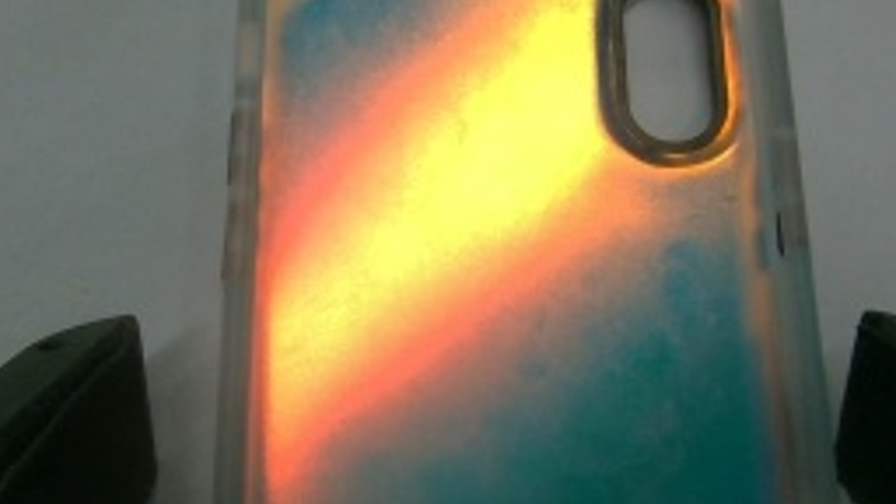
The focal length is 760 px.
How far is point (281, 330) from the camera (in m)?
0.112
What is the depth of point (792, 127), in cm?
11.9
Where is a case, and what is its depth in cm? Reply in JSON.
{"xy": [512, 365], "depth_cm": 11.2}
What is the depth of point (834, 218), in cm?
11.6
